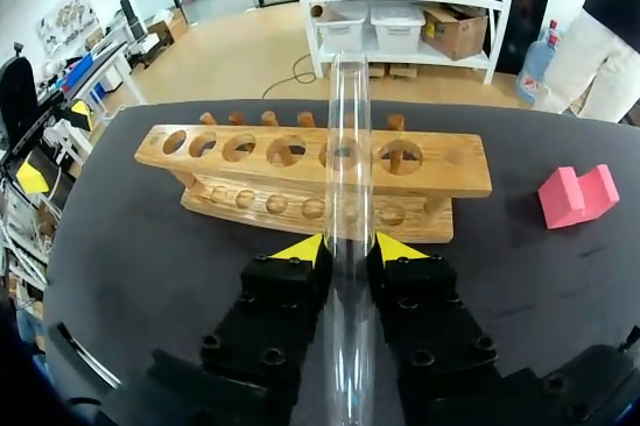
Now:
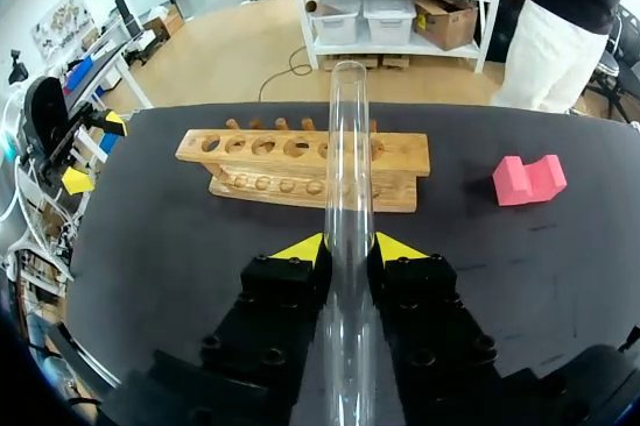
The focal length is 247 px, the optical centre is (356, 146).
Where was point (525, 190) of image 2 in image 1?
[581, 208]
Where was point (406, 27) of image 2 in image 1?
[414, 35]
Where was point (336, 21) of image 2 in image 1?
[342, 27]
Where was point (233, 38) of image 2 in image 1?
[237, 45]
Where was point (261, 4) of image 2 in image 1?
[267, 11]
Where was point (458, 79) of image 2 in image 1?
[468, 90]
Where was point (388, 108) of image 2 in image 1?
[405, 108]
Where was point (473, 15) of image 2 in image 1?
[483, 24]
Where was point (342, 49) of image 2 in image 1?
[347, 57]
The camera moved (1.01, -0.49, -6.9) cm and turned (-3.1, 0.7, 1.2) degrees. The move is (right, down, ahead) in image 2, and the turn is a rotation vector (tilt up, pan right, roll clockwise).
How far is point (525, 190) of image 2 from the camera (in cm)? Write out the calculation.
In image 1: (581, 208)
Lens distortion: too large to triangulate
Estimated depth ≈ 20.5 cm
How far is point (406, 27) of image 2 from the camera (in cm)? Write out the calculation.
In image 1: (414, 35)
Lens distortion: too large to triangulate
Estimated depth ≈ 133.0 cm
